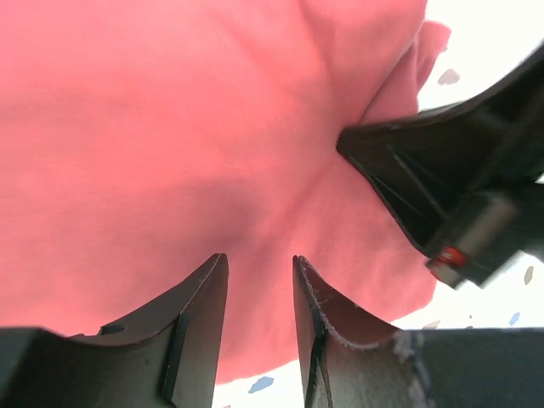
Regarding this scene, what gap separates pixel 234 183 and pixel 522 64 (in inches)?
4.94

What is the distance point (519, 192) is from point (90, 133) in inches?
6.67

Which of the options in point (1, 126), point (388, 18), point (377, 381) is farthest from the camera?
point (388, 18)

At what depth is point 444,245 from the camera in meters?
0.132

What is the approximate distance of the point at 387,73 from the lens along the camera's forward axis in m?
0.174

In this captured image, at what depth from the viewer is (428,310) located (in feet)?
0.889

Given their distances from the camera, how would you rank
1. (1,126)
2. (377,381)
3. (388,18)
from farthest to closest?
1. (388,18)
2. (1,126)
3. (377,381)

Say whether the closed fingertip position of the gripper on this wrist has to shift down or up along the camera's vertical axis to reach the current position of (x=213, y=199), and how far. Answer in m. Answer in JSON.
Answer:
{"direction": "up", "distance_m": 0.028}

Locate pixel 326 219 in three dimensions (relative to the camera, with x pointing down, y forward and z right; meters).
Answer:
(0.008, 0.197, 0.029)

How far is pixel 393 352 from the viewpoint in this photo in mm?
36

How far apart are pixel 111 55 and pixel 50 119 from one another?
0.038 meters

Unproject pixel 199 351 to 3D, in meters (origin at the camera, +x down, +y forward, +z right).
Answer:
(0.040, 0.091, -0.022)

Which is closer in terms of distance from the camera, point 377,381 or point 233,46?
point 377,381

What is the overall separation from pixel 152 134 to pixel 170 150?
0.011 meters

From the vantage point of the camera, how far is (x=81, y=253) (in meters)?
0.157

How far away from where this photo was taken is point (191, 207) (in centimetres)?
17.0

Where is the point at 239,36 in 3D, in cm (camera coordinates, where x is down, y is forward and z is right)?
(-8.1, 15.5, -1.8)

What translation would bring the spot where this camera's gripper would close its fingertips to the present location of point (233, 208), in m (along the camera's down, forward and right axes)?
(-0.023, 0.030, -0.015)

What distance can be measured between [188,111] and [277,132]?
0.047 metres

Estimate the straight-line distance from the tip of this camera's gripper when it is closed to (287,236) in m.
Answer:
0.048

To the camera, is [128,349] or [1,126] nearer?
[128,349]

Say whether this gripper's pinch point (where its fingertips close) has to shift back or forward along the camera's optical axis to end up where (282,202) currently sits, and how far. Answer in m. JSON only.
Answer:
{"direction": "forward", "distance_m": 0.040}

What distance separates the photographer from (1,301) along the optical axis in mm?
149

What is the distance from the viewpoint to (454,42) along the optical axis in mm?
212

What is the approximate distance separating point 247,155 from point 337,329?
11.9 cm

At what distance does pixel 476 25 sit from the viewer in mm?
215
